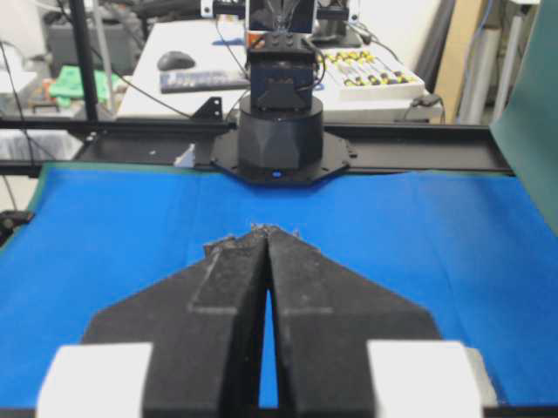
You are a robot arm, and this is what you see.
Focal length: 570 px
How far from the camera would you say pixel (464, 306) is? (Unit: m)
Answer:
0.588
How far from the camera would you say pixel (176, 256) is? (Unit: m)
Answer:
0.641
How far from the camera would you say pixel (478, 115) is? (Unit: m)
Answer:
2.958
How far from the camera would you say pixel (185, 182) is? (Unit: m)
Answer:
0.793
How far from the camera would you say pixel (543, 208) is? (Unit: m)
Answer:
0.754
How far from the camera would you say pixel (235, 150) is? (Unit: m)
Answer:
0.841
